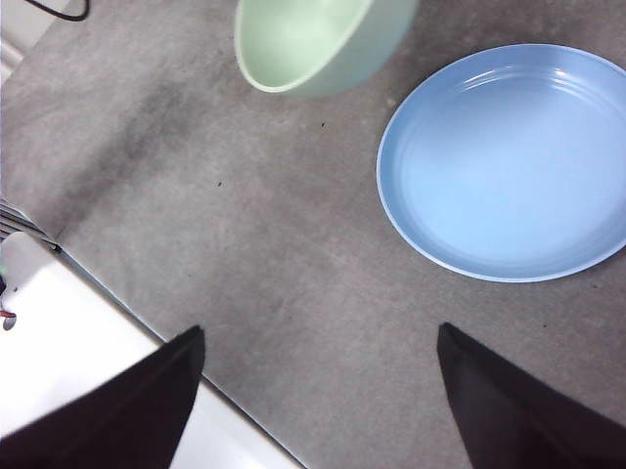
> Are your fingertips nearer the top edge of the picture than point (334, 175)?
No.
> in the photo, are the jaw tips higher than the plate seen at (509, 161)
No.
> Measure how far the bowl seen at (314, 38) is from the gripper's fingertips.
About 12.3 inches.
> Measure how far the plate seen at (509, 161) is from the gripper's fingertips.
About 11.3 inches.
